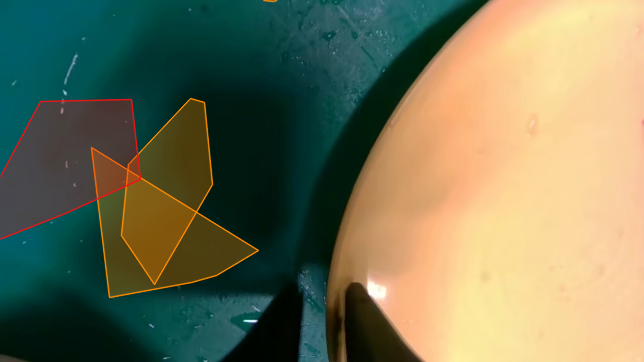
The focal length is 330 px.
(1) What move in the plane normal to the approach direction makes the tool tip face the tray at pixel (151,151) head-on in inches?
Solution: 1.7 inches to the left, then 1.7 inches up
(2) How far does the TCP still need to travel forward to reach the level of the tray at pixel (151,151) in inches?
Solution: about 0.3 inches
